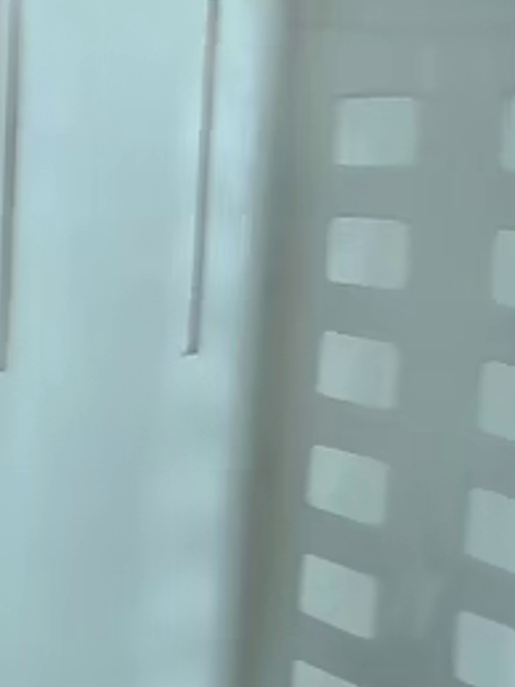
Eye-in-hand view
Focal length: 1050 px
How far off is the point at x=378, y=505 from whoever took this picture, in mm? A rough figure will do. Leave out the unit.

225

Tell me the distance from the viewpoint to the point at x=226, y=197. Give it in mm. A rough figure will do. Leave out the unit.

223

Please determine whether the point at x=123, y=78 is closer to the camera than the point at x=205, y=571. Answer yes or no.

Yes

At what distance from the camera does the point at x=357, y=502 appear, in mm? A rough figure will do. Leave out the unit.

228

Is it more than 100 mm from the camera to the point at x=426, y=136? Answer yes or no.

Yes

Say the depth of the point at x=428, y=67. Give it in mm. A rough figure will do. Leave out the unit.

210

